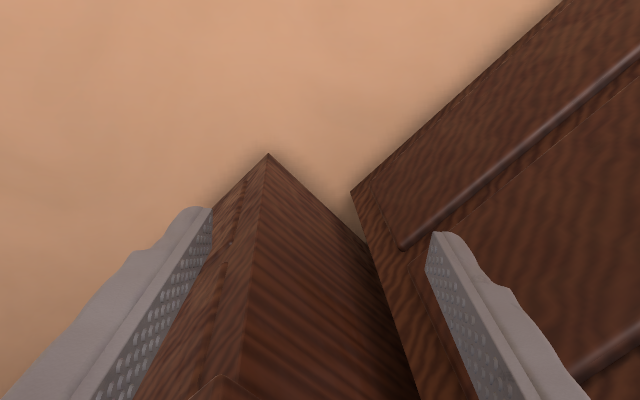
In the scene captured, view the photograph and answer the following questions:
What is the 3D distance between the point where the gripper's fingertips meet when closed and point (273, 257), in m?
0.319

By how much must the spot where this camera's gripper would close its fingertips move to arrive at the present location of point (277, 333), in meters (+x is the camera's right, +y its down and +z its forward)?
(-0.036, 0.098, 0.209)

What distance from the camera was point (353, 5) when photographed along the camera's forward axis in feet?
2.268

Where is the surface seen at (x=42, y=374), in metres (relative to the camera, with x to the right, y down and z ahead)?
(-0.050, 0.032, 0.081)

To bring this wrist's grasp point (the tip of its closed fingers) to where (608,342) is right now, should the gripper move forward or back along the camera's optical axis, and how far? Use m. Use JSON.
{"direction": "forward", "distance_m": 0.115}

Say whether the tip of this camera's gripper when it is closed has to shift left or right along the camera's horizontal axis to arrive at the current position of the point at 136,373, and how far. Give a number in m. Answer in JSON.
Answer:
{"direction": "left", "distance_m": 0.041}

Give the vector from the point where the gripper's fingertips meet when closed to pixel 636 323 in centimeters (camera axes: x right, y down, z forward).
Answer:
(19.7, 6.2, 11.1)

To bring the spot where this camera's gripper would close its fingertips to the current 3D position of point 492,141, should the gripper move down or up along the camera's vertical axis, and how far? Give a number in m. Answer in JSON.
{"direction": "up", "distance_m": 0.086}

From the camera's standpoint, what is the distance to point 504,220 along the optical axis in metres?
0.431

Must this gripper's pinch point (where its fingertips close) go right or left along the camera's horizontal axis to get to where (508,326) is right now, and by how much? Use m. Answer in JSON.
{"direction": "right", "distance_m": 0.046}

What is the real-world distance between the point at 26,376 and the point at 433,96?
74.7 cm

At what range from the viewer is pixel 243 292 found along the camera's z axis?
0.397m

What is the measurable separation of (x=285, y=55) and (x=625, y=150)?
497mm

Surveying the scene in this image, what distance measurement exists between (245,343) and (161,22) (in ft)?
1.803

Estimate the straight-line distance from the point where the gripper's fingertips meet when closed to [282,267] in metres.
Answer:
0.319

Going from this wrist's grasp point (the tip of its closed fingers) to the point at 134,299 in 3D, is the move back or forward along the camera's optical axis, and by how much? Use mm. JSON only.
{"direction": "back", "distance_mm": 63}

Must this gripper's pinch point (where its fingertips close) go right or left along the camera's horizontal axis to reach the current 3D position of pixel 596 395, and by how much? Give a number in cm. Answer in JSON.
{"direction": "right", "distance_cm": 17.3}

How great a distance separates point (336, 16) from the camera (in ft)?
2.283

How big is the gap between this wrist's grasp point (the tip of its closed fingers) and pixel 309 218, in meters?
0.517

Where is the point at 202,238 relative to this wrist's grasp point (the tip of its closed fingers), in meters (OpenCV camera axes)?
(-0.039, -0.002, -0.019)
